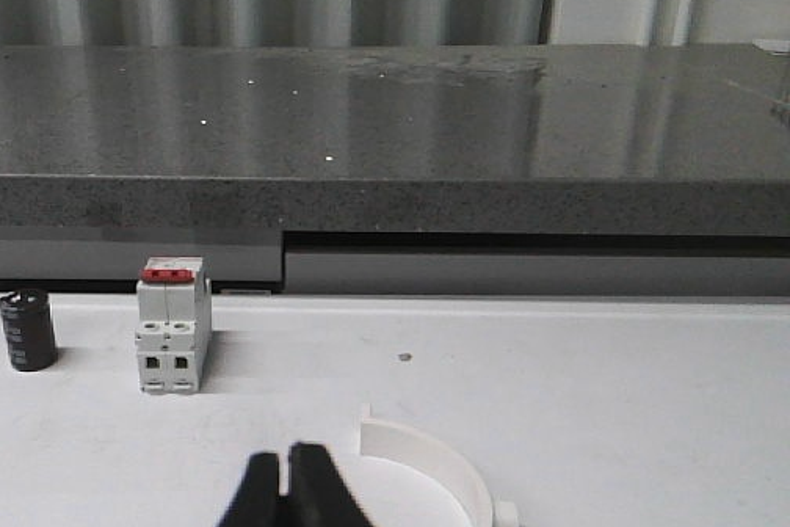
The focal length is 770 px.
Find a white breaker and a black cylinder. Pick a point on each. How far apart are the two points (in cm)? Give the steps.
White breaker: pixel (174, 290), depth ≈ 46.1 cm
Black cylinder: pixel (25, 311), depth ≈ 47.8 cm
Offset in the image plane ≈ 9.5 cm
Depth offset = 47.8 − 46.1 = 1.7 cm
Distance = √(offset in the image plane² + depth offset²) = √(9.5² + 1.7²) = 9.7 cm
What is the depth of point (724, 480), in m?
0.398
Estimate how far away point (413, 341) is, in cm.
53.0
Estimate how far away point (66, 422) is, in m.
0.450
